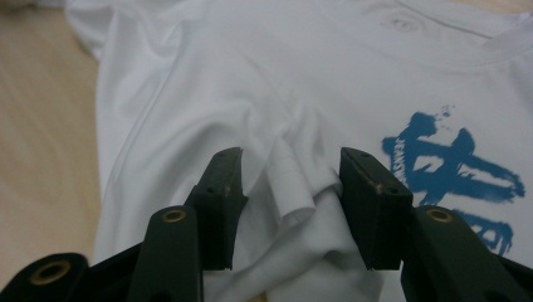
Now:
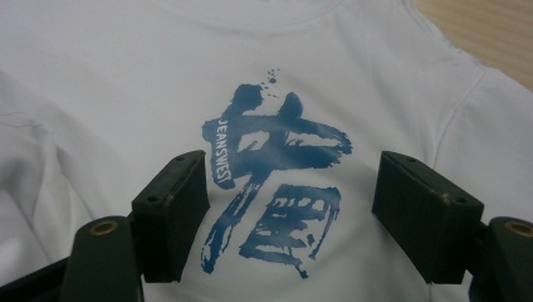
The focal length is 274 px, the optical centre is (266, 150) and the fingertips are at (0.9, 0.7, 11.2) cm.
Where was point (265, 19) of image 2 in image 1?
[439, 59]
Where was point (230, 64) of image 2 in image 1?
[408, 93]
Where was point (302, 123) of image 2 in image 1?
[474, 159]
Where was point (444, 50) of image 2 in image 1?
out of view
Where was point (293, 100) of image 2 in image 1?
[466, 136]
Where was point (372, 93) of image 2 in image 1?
out of view
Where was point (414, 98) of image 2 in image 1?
out of view
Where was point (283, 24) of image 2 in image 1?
[456, 66]
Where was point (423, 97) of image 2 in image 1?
out of view
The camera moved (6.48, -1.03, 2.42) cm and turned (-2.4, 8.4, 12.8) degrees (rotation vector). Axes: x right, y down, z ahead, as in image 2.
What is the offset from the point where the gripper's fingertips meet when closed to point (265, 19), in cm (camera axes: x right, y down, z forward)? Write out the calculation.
Match in image 1: (439, 59)
Lens distortion: small
Without the rotation = (439, 59) rotated by (2.4, -8.4, -12.8) degrees = (366, 23)
Shift in x = 366 - 265 = 101 px
Pixels from centre = 366 - 266 = 100 px
Depth = (focal length * move right - pixels from centre * move ahead) / shift = (274 * 6.48 - 100 * 2.42) / 101 = (1775.52 - 242) / 101 = 1533.52 / 101 = 15.2 cm
Right of the camera = (x - centre x) * depth / focal length = (265 - 266) * 15.2 / 274 = -0.1 cm
Down from the camera = (y - centre y) * depth / focal length = (19 - 150) * 15.2 / 274 = -7.3 cm
From the fingertips = (right, down, depth) - fingertips = (-0.1, -7.3, 15.2) - (0.9, 0.7, 11.2) = (-1.0, -8.0, 4.0) cm
If I closed now, would that point be between the fingertips? no
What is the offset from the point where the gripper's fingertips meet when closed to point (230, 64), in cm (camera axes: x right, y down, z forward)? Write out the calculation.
Match in image 1: (408, 93)
Lens distortion: small
Without the rotation = (408, 93) rotated by (2.4, -8.4, -12.8) degrees = (346, 60)
Shift in x = 346 - 230 = 116 px
Pixels from centre = 346 - 266 = 80 px
Depth = (focal length * move right - pixels from centre * move ahead) / shift = (274 * 6.48 - 80 * 2.42) / 116 = (1775.52 - 193.6) / 116 = 1581.92 / 116 = 13.6 cm
Right of the camera = (x - centre x) * depth / focal length = (230 - 266) * 13.6 / 274 = -1.8 cm
Down from the camera = (y - centre y) * depth / focal length = (64 - 150) * 13.6 / 274 = -4.3 cm
From the fingertips = (right, down, depth) - fingertips = (-1.8, -4.3, 13.6) - (0.9, 0.7, 11.2) = (-2.7, -5.0, 2.4) cm
If I closed now, would that point be between the fingertips? no
